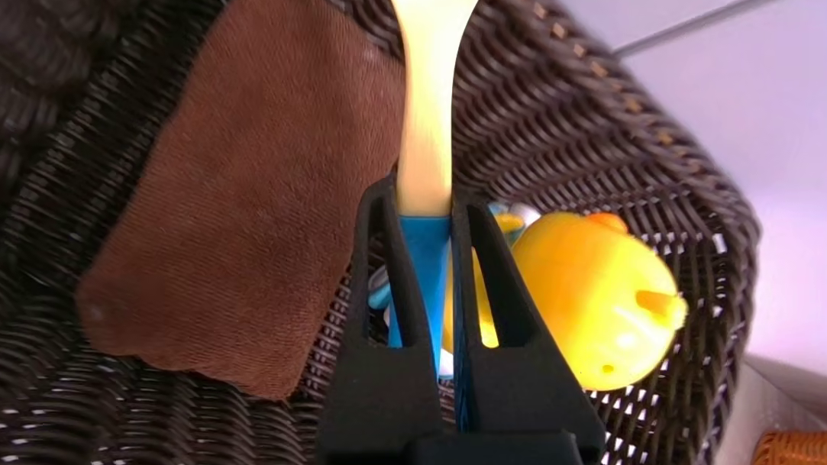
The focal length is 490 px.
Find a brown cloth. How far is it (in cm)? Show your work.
Position in the image: (210, 282)
Edge pixels: (170, 369), (349, 20)
Span in pixels = √((349 - 170)² + (369 - 20)²) = 392 px
Physical span ≈ 12.4 cm
Depth = focal length · physical span / span in pixels = 490 · 12.4 / 392 = 15.5 cm
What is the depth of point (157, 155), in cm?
14.0
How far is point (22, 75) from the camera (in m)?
0.15
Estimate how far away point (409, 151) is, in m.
0.12
